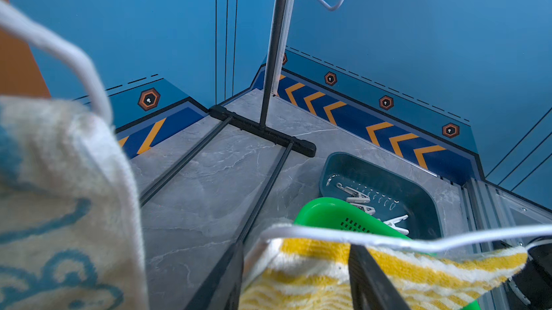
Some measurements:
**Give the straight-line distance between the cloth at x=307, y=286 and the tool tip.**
1.7 cm.

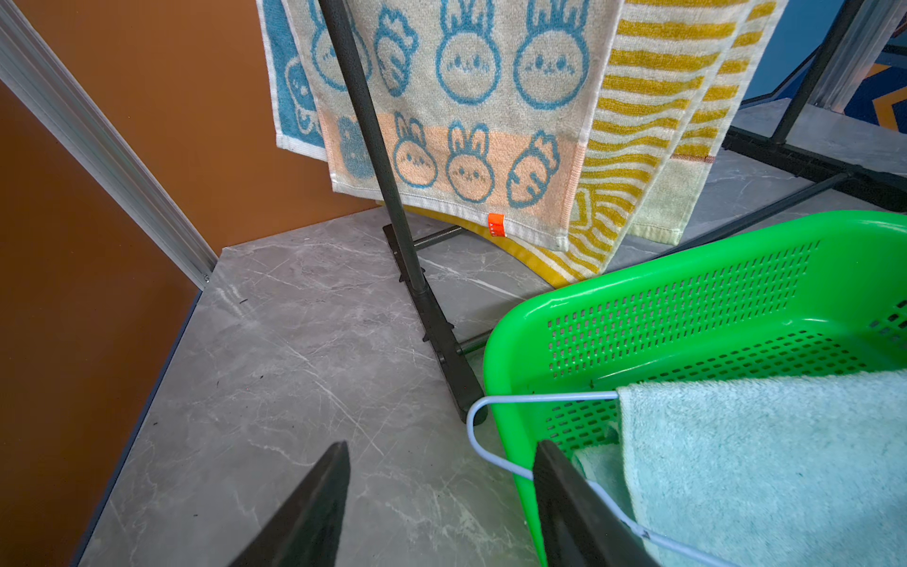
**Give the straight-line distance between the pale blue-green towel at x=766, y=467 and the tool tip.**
23.8 cm.

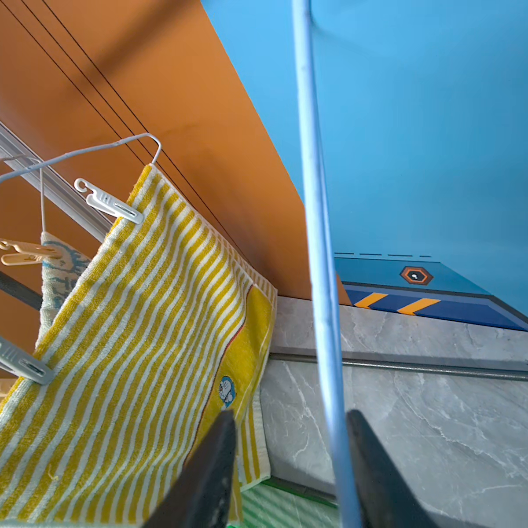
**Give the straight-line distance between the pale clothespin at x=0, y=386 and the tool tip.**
31.9 cm.

